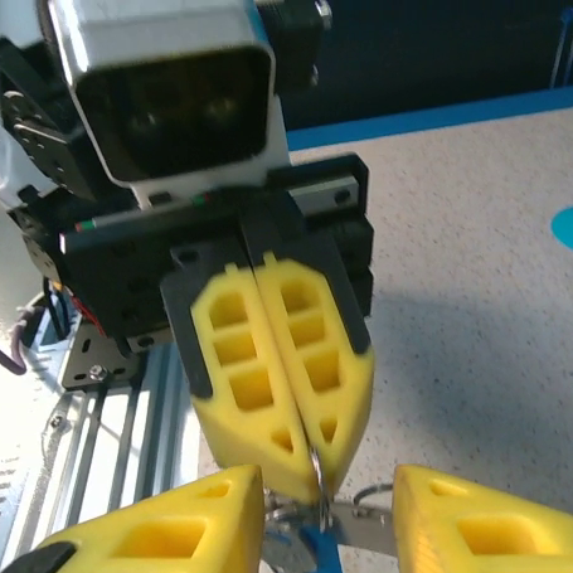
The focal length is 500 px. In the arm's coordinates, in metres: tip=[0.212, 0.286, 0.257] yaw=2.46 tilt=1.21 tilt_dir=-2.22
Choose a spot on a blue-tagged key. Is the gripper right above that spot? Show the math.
Blue-tagged key: at (316, 569)
Going straight down, the gripper lands at: (344, 565)
Error right in the picture ≈ -0.007 m
Error up in the picture ≈ -0.001 m
Picture right, in the arm's axes = (cos(yaw), sin(yaw)) = (cos(2.46), sin(2.46)) = (-0.777, 0.630)
Picture up, in the arm's axes = (-sin(yaw), cos(yaw)) = (-0.630, -0.777)
Move = error right × picture right + error up × picture up = -0.007 × (-0.777, 0.630) + (-0.001) × (-0.630, -0.777) = (0.006, -0.004) m
New position = tip + move = (0.212, 0.286) + (0.006, -0.004) = (0.218, 0.282) m
Length of the move = √(0.006² + (-0.004)²) = 0.007 m
Lined up (within 0.02 m)? 0.007 < 0.02, so yes
